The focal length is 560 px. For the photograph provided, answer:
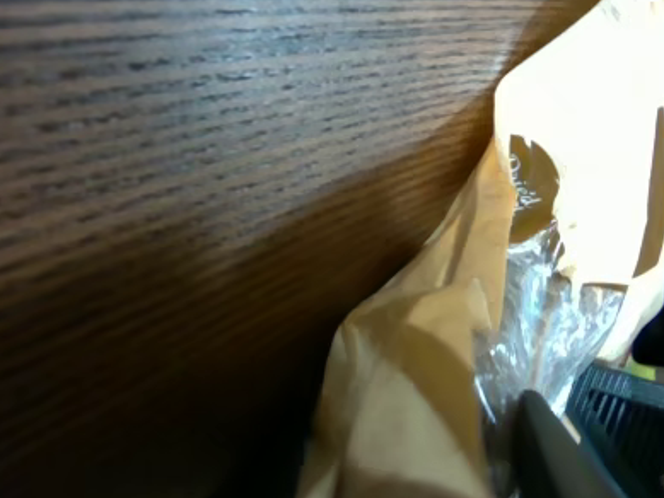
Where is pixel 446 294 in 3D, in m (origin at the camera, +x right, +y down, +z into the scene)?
(0.018, 0.007, 0.086)

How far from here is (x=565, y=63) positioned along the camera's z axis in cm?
12.9

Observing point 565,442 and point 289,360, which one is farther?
point 289,360

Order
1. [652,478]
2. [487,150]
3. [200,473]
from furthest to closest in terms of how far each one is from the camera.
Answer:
1. [652,478]
2. [487,150]
3. [200,473]

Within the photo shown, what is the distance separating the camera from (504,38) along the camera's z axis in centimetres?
10.6

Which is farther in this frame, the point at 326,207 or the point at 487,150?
the point at 487,150

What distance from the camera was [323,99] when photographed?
0.075 meters

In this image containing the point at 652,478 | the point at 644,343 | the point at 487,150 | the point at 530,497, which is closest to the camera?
the point at 530,497

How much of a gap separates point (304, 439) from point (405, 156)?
0.049 metres

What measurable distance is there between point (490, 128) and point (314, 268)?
5.6 centimetres

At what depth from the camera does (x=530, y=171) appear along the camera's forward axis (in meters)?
0.125

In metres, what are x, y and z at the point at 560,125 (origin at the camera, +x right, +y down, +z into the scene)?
(0.059, -0.032, 0.134)

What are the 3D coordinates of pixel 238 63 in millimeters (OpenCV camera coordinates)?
(-10, -20, 62)

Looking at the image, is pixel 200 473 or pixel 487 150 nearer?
pixel 200 473

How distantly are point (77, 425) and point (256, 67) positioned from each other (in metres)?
0.044

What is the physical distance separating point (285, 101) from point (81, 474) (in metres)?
0.050

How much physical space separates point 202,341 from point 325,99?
0.036 m

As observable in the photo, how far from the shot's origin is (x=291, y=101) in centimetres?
7.0

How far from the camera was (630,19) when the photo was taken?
0.495 feet

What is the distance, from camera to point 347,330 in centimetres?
9.4

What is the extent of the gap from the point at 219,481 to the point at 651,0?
0.178 m

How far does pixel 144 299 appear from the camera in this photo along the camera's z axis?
0.066 m

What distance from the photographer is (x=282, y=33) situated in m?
0.065
